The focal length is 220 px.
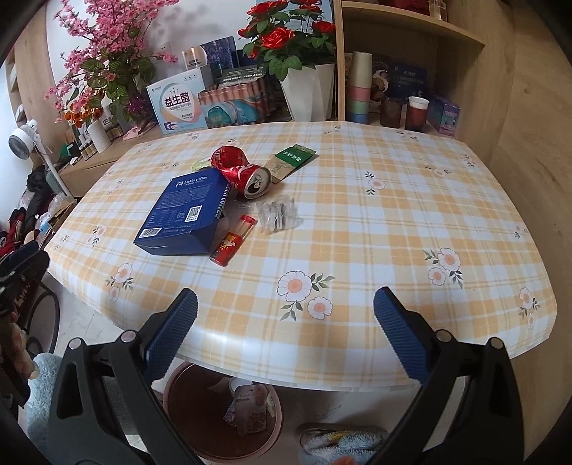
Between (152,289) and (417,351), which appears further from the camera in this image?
(152,289)

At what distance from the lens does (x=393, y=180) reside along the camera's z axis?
36.1 centimetres

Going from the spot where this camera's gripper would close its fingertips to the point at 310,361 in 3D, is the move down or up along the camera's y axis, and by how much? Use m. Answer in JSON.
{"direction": "down", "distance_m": 0.094}

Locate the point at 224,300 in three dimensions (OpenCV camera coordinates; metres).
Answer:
(-0.072, 0.083, 0.240)

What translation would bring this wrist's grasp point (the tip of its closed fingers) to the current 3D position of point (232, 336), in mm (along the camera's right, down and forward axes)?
(-59, 77, 82)

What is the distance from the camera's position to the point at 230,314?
22.8cm

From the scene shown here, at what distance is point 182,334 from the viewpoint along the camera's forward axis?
3.36 inches

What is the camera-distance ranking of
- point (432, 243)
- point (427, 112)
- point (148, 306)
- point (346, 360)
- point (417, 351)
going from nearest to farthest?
point (417, 351)
point (346, 360)
point (148, 306)
point (432, 243)
point (427, 112)

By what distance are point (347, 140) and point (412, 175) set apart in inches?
7.06

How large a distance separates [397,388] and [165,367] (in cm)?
22.4

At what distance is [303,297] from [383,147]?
39.0 cm

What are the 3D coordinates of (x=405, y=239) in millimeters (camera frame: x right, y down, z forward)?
(163, 14, 271)

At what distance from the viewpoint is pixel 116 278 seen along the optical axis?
26.8 cm

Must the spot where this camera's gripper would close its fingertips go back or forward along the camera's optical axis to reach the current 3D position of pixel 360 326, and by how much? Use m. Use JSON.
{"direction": "forward", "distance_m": 0.076}

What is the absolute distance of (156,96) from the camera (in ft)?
2.089

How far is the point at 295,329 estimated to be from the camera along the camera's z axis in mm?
212

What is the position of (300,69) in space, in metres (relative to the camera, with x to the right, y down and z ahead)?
(0.034, -0.376, 0.419)

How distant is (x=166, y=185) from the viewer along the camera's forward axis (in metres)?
0.424

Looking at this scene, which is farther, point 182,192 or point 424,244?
point 182,192

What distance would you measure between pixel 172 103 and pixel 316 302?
849mm

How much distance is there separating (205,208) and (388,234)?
9.86 inches

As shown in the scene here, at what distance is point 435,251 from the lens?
0.252m

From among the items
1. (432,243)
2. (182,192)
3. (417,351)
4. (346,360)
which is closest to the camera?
(417,351)

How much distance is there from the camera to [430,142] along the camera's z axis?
1.530ft

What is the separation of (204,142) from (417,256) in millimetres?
572

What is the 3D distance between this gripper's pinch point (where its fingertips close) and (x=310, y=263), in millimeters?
137
